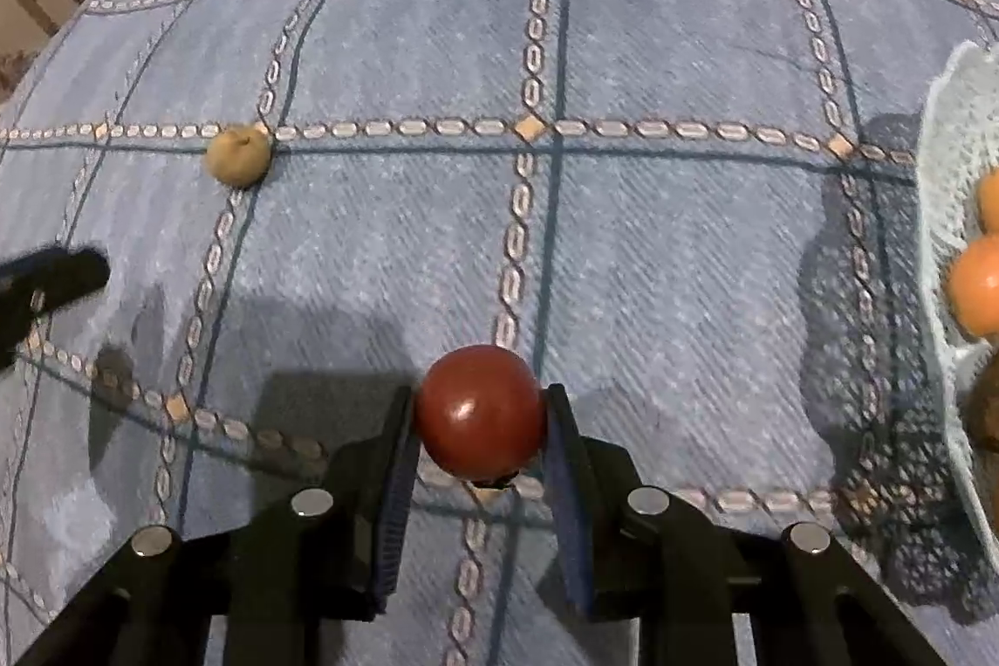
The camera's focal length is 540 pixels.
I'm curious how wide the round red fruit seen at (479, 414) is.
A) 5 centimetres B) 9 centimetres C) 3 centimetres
C
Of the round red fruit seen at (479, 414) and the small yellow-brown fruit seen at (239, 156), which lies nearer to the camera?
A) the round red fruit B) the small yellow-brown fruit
A
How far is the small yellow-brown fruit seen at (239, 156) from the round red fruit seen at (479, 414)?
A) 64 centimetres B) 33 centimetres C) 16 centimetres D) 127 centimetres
C
